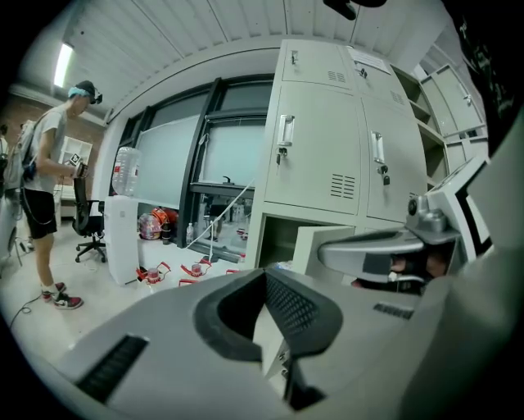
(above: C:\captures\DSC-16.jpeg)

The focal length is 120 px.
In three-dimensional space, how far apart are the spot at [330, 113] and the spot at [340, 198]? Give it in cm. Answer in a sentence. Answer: distance from the spot at [330, 113] to the spot at [340, 198] is roughly 27.7 cm
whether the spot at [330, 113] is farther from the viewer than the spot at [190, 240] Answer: no
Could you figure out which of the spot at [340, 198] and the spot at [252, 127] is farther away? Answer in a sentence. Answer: Of the spot at [340, 198] and the spot at [252, 127], the more distant from the viewpoint is the spot at [252, 127].
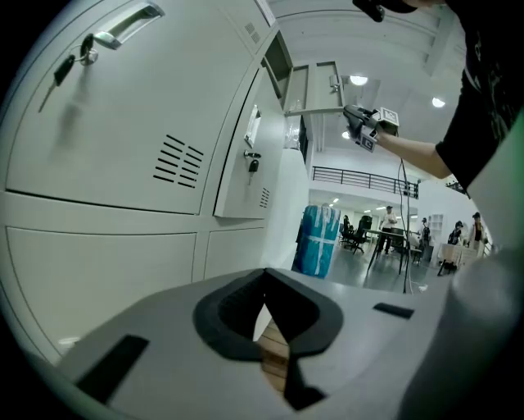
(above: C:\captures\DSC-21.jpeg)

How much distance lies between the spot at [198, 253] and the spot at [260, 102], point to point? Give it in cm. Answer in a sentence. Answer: From the spot at [198, 253] to the spot at [260, 102] it is 40.7 cm.
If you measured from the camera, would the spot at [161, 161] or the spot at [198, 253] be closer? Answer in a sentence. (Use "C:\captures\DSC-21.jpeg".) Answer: Checking the spot at [161, 161] against the spot at [198, 253], the one with less depth is the spot at [161, 161].
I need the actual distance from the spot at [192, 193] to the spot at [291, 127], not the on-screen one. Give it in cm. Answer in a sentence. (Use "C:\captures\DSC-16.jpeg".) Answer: distance from the spot at [192, 193] to the spot at [291, 127] is roughly 127.4 cm
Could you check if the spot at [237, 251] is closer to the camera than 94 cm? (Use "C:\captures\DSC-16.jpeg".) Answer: no
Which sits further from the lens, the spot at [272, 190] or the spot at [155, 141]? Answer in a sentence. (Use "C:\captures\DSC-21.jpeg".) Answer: Checking the spot at [155, 141] against the spot at [272, 190], the farther from the camera turns out to be the spot at [272, 190].
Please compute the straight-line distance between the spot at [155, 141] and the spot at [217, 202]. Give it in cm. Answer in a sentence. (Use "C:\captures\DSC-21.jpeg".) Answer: From the spot at [155, 141] to the spot at [217, 202] it is 14.5 cm.
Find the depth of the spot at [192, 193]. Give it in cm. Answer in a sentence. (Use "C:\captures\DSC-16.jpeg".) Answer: The image puts the spot at [192, 193] at a depth of 125.6 cm.
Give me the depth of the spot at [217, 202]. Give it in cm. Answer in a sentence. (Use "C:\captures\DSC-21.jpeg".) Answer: The estimated depth of the spot at [217, 202] from the camera is 23.1 cm.
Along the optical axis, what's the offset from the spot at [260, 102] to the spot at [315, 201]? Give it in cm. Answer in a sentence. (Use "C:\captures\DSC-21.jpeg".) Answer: Seen from the camera, the spot at [315, 201] lies further off than the spot at [260, 102] by about 532.3 cm.
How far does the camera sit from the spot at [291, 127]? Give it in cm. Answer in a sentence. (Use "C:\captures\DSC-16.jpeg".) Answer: The distance from the camera to the spot at [291, 127] is 33.3 cm.
